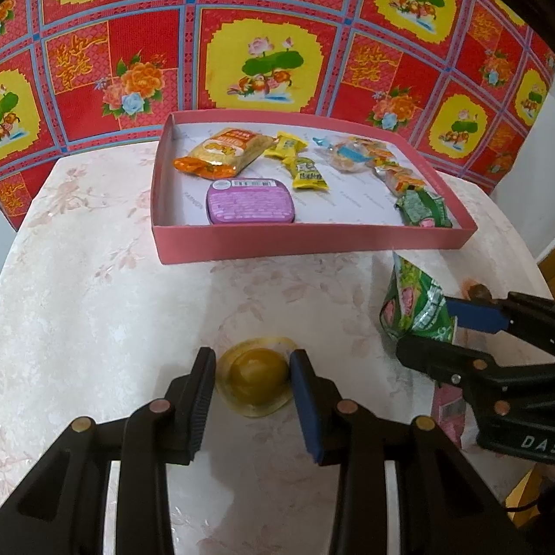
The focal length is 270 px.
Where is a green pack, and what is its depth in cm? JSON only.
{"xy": [424, 208], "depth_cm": 18.5}
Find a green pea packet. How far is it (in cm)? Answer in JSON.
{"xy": [413, 304], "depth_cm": 11.9}
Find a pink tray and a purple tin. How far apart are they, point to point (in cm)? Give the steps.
Pink tray: at (305, 245), depth ~ 16.4 cm
Purple tin: at (250, 200), depth ~ 16.9 cm
Gap in the image plane ~ 4.6 cm
Depth gap = 16.9 - 16.4 = 0.5 cm
Distance = sqrt(gap in the image plane**2 + depth gap**2) = sqrt(4.6**2 + 0.5**2) = 4.6 cm
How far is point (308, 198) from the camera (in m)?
0.206
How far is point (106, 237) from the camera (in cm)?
16.4
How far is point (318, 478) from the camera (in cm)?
10.2
